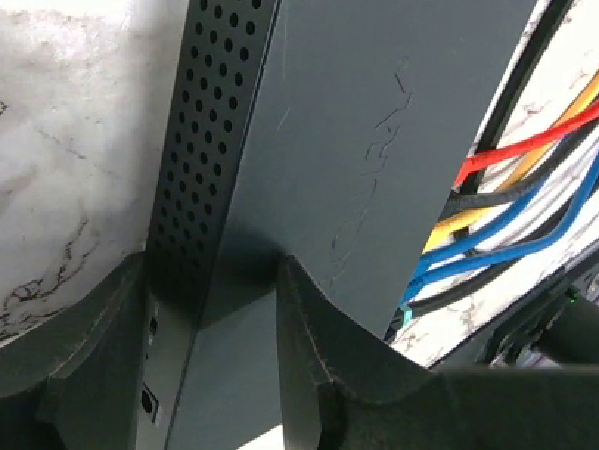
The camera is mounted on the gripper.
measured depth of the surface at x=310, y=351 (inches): 3.4
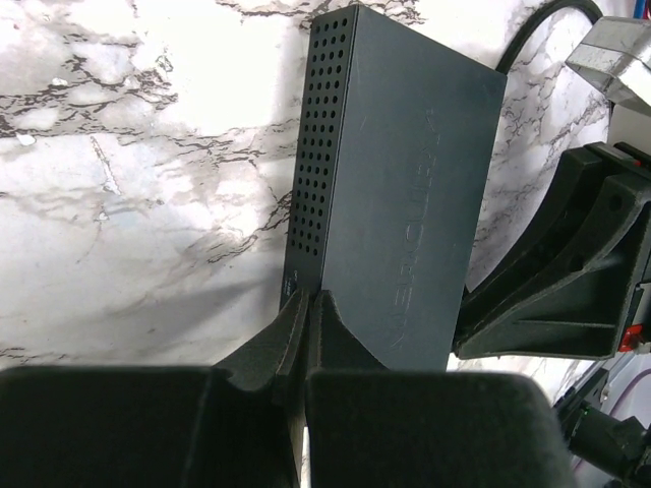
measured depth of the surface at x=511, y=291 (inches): 8.7
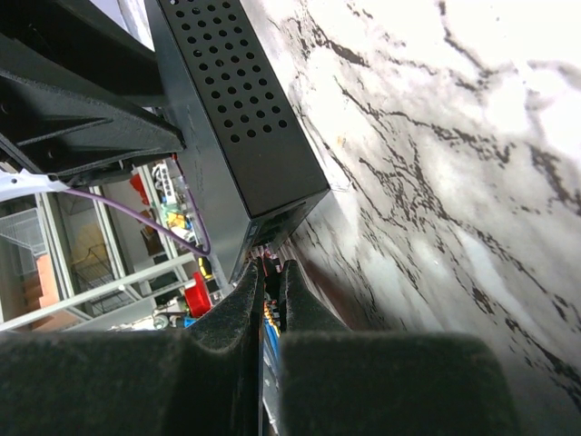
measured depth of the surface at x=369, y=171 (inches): 3.2
